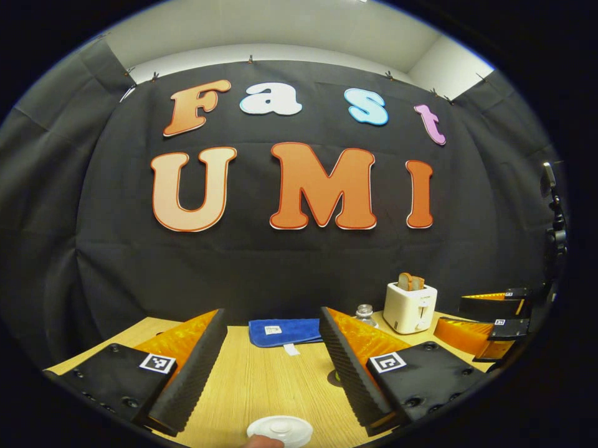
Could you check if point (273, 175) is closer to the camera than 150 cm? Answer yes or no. Yes
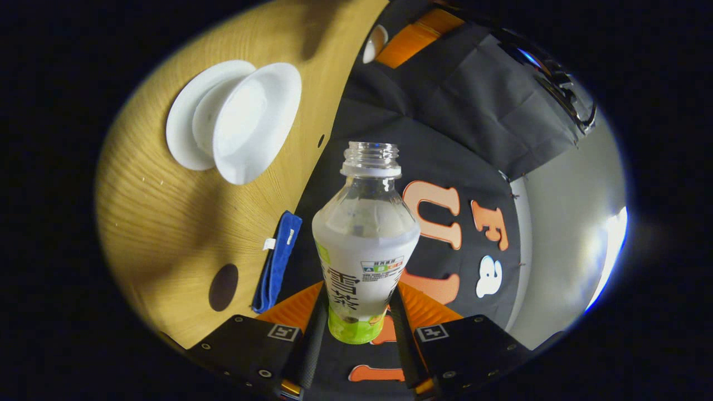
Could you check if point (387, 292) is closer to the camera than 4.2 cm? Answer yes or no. No
